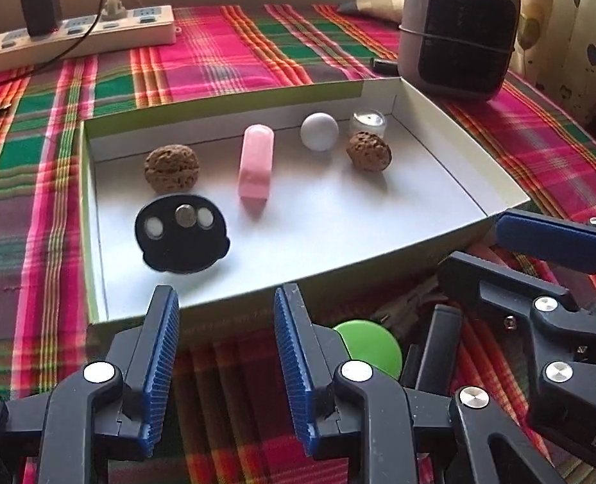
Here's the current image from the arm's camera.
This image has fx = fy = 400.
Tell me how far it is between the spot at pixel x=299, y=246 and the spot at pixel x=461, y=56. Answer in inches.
10 in.
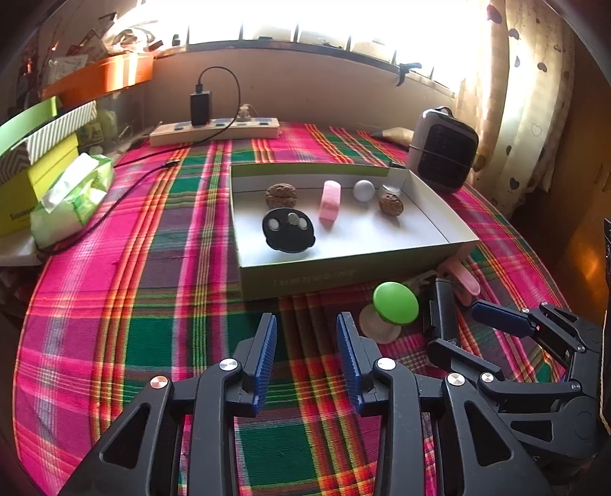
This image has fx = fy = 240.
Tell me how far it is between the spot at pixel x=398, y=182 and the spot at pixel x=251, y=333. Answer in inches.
11 in.
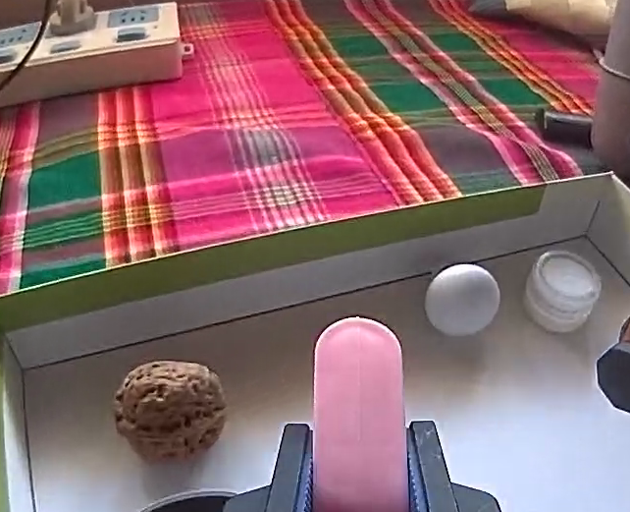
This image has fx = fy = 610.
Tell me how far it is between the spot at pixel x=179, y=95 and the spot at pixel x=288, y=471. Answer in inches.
11 in.
